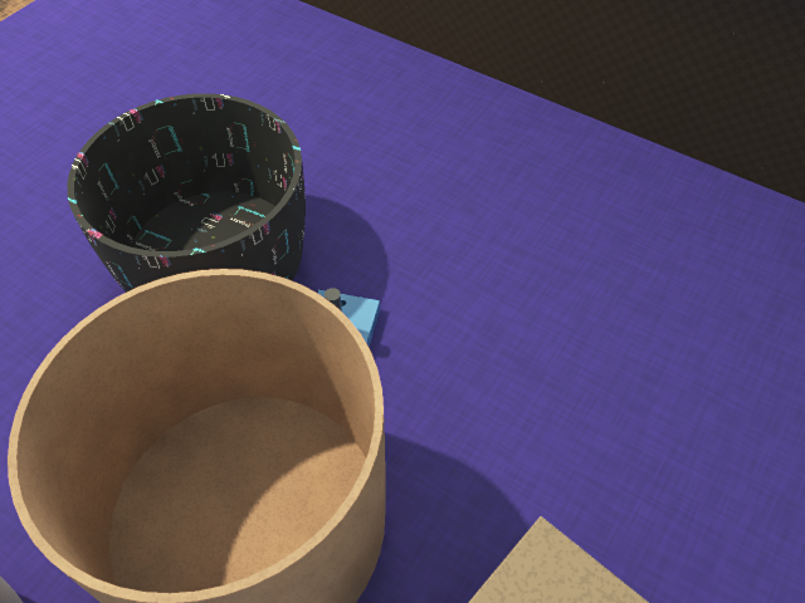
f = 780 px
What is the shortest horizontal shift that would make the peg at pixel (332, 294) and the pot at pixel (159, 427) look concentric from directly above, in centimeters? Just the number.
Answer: 14.6
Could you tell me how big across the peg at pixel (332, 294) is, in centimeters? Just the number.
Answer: 1.1
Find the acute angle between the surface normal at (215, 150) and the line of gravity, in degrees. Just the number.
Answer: 84
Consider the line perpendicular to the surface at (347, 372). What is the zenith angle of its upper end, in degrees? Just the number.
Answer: 89
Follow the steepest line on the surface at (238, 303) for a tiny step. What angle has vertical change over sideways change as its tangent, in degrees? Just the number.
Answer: 89
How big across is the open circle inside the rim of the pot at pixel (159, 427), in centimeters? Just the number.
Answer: 17.0
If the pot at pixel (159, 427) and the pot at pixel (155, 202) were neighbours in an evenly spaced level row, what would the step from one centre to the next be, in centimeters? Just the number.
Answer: 22.3
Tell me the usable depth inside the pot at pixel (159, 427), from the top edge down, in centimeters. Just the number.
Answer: 13.3
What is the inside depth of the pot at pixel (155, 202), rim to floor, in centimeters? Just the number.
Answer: 9.1
